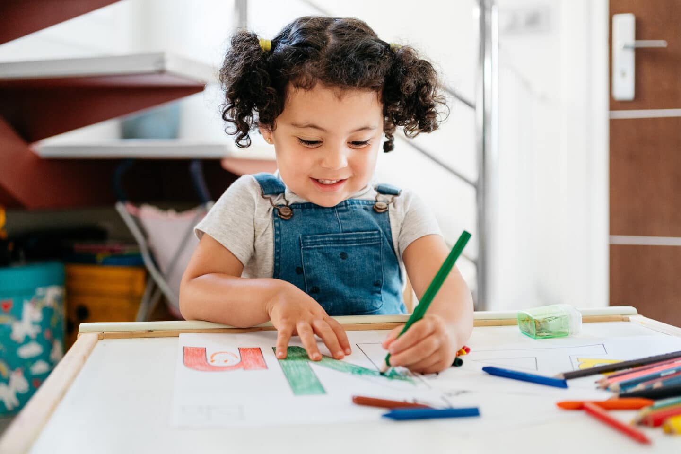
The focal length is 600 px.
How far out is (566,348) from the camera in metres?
0.59

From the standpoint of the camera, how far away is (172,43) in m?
2.57

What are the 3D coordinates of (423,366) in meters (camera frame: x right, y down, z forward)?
(0.07, 0.12, 0.51)

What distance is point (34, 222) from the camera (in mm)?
2051

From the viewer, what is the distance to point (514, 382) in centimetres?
48

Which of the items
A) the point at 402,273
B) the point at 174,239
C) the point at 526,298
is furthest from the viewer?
the point at 526,298

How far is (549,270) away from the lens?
2.24 meters

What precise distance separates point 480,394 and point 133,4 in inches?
99.3

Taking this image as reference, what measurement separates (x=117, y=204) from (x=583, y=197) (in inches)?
59.7

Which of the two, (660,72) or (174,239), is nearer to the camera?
(174,239)

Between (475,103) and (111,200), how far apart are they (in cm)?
122

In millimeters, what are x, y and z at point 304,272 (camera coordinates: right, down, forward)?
(-51, 65, 856)

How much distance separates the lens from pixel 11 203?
1549 mm

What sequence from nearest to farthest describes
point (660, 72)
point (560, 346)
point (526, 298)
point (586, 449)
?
1. point (586, 449)
2. point (560, 346)
3. point (660, 72)
4. point (526, 298)

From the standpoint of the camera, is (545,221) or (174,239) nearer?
(174,239)

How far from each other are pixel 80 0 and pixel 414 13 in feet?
4.23

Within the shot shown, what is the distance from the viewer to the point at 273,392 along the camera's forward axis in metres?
0.45

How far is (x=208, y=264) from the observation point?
79 centimetres

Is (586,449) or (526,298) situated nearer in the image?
(586,449)

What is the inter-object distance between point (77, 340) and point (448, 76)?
1.81m

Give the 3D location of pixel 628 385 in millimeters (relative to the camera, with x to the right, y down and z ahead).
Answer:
(214, 117, 447)

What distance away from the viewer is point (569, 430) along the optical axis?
1.26ft

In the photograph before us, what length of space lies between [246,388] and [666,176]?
1930mm
